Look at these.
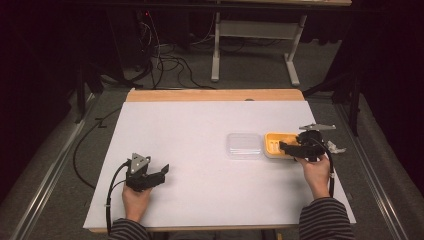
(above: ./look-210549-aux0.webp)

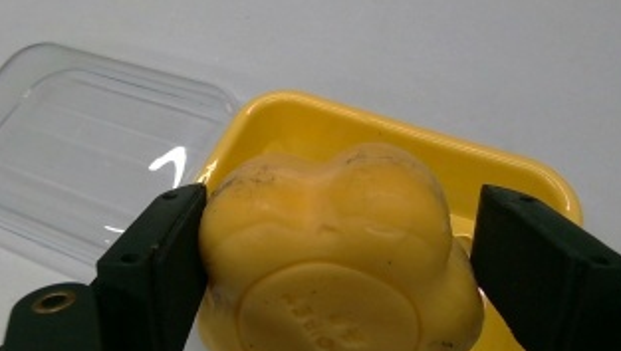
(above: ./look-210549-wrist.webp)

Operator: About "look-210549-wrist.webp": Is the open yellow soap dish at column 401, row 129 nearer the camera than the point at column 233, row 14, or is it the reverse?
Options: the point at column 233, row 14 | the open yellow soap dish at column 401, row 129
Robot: the open yellow soap dish at column 401, row 129
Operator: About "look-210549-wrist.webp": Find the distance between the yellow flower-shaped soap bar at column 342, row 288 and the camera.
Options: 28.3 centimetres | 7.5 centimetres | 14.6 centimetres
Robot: 7.5 centimetres
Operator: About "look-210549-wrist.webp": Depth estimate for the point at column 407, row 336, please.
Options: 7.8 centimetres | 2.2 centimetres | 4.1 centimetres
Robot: 7.8 centimetres
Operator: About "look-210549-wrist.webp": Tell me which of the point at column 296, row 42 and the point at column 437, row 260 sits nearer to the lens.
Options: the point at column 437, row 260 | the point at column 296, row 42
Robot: the point at column 437, row 260
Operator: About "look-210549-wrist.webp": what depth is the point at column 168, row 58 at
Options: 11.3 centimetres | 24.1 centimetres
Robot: 24.1 centimetres
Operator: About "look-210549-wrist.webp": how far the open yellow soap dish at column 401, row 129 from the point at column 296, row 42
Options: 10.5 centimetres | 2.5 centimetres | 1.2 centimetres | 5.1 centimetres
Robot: 10.5 centimetres
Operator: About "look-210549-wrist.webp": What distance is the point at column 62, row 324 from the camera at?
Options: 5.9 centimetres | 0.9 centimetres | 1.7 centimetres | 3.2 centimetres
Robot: 5.9 centimetres
